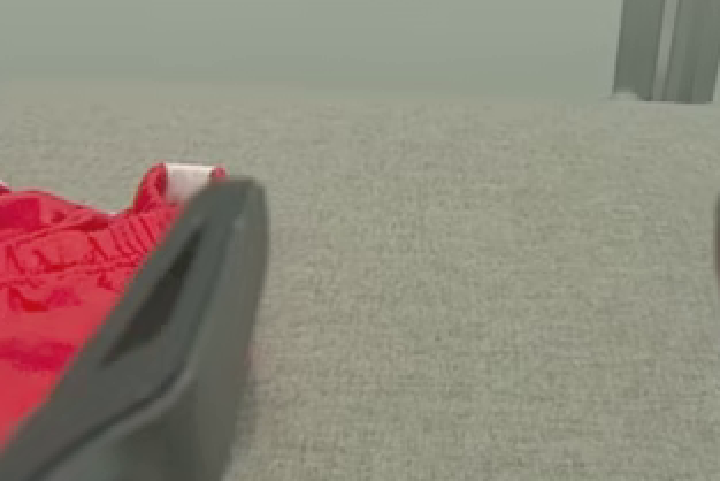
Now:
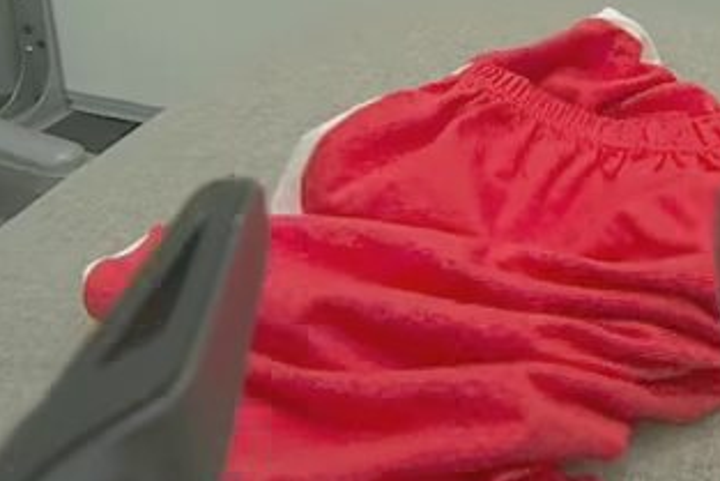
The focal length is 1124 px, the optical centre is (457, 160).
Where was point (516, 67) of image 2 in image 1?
out of view
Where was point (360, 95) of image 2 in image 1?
out of view
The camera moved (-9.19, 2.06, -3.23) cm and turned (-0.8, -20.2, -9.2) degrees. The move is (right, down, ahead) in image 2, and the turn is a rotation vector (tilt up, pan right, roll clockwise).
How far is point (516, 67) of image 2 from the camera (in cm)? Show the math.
Same point in image 1: out of view, so can't triangulate
Depth by eye ≈ 39.6 cm
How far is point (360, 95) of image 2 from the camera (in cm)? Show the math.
Same point in image 1: out of view, so can't triangulate
Depth by eye ≈ 49.0 cm
